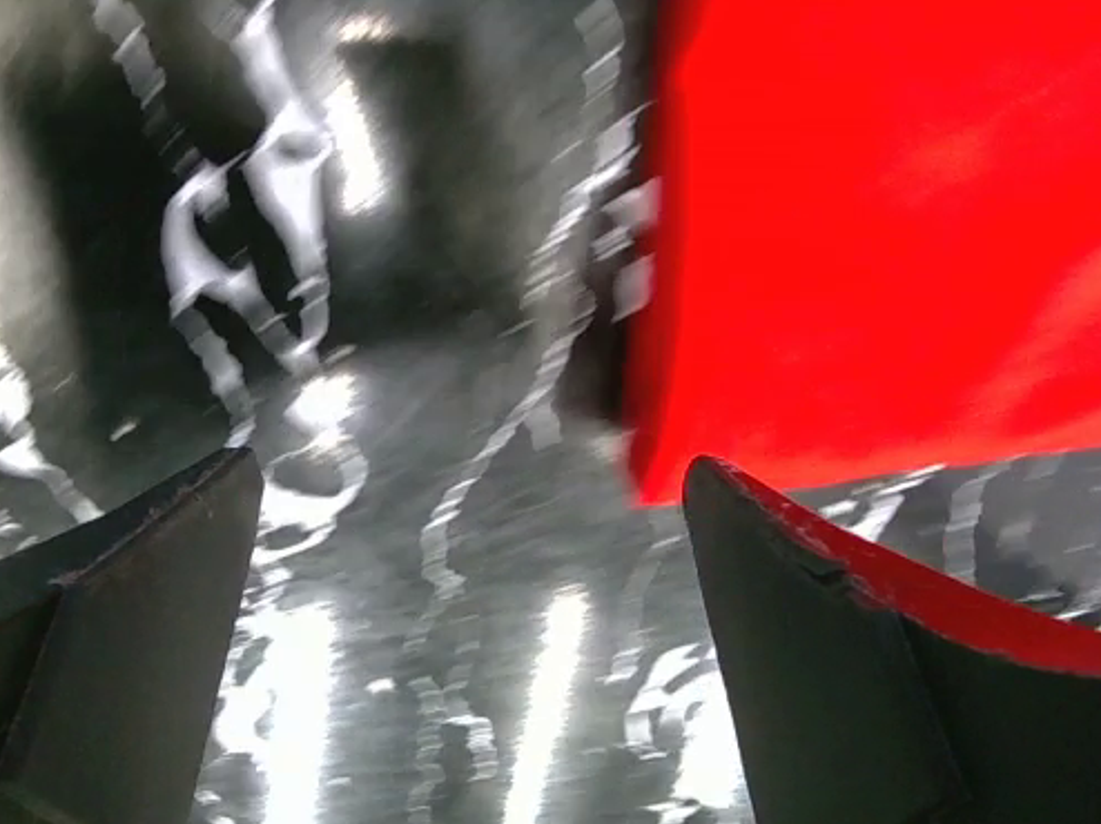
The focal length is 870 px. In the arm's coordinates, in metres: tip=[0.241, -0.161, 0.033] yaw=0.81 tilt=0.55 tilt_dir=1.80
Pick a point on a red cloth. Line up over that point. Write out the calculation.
Red cloth: at (921, 139)
Spot straight below the gripper: (432, 420)
Gap right in the picture ≈ 0.088 m
Gap up in the picture ≈ 0.054 m
Picture right, in the arm's axes = (cos(yaw), sin(yaw)) = (cos(0.81), sin(0.81)) = (0.689, 0.724)
Picture up, in the arm's axes = (-sin(yaw), cos(yaw)) = (-0.724, 0.689)
Move = gap right * picture right + gap up * picture up = 0.088 * (0.689, 0.724) + 0.054 * (-0.724, 0.689) = (0.022, 0.101) m
New position = tip + move = (0.241, -0.161) + (0.022, 0.101) = (0.263, -0.060) m
Length of the move = sqrt(0.022^2 + 0.101^2) = 0.103 m
Lined up before the move (within 0.02 m)? 0.103 >= 0.02, so no
